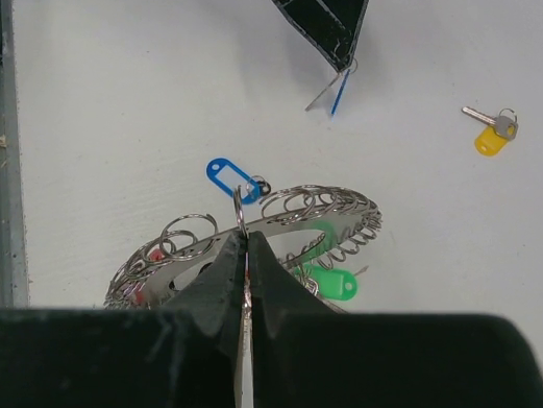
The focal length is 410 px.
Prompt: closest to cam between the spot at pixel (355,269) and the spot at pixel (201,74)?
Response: spot at pixel (355,269)

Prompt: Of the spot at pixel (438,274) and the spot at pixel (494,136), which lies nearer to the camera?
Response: spot at pixel (438,274)

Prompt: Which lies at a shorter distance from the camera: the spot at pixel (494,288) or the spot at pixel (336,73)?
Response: spot at pixel (494,288)

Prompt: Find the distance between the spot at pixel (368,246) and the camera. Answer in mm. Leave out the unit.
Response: 320

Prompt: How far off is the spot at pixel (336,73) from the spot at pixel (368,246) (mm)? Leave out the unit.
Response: 170

